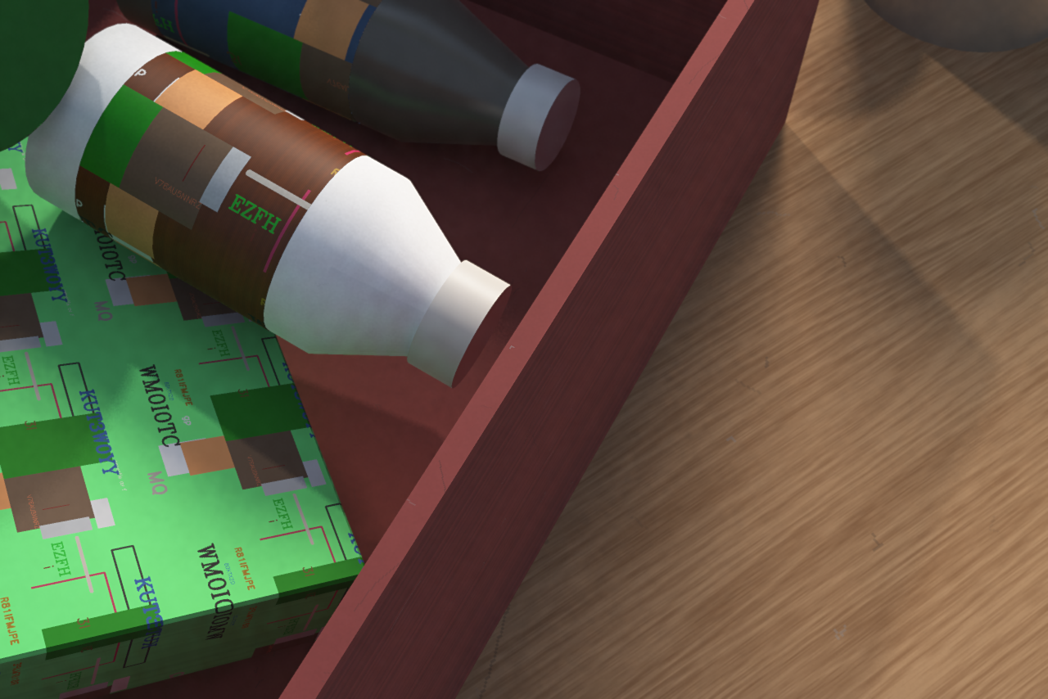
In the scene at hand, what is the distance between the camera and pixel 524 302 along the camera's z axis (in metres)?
0.399

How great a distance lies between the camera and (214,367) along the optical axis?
0.340 meters

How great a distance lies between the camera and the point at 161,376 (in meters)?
0.332

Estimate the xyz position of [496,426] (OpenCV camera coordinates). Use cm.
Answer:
(-0.5, 1.5, 25.3)

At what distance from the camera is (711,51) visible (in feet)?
0.967

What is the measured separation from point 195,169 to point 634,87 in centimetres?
18.0

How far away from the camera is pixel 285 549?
31.5 cm

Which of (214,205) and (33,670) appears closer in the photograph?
(33,670)

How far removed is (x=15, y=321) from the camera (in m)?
0.327

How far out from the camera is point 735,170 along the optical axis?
15.25 inches

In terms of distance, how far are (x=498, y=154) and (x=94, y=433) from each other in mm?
170

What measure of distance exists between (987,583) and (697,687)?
0.086 m

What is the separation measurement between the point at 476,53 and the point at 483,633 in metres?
0.173

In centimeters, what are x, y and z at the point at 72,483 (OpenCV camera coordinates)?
(-10.6, 3.1, 30.6)

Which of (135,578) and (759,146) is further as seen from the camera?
(759,146)

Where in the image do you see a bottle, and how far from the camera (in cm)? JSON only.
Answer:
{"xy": [259, 209], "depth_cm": 31.2}

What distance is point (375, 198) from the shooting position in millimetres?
315
